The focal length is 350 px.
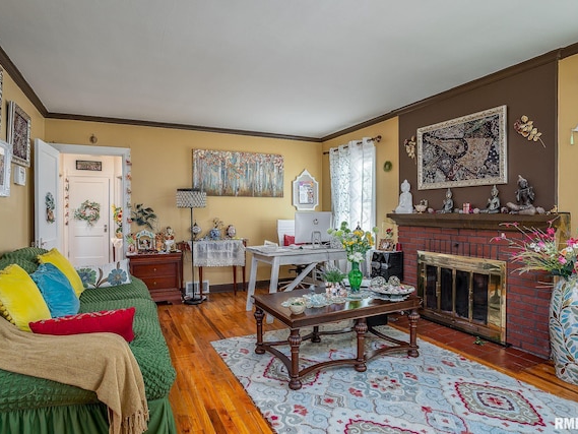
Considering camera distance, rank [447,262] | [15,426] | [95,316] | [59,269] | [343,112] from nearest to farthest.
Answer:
[15,426] → [95,316] → [59,269] → [447,262] → [343,112]

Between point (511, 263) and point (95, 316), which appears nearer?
point (95, 316)

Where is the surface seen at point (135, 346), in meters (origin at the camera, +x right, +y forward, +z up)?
(-0.82, 1.86, -0.69)

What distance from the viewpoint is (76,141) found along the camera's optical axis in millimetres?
4656

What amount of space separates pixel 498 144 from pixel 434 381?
7.38ft

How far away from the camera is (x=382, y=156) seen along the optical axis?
487cm

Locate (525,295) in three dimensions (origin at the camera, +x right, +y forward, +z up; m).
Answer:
(2.05, 3.13, -0.68)

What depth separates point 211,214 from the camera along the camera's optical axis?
17.9ft

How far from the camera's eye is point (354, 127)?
17.7ft

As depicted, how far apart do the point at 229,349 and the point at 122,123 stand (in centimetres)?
353

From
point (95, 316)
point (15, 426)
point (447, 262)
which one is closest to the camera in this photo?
point (15, 426)

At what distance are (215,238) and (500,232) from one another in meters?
3.63

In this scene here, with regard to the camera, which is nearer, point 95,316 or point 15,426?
point 15,426

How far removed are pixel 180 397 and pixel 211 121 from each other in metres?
3.76

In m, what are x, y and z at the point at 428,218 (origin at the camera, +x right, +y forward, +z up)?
(1.54, 3.96, -0.01)

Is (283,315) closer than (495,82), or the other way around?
(283,315)

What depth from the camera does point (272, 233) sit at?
5.92 meters

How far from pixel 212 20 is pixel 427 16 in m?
1.42

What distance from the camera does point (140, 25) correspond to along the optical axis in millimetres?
2411

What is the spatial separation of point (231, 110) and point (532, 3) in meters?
3.18

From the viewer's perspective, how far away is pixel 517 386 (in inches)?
97.9

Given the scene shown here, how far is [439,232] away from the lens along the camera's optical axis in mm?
3928

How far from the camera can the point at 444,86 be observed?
3.76m
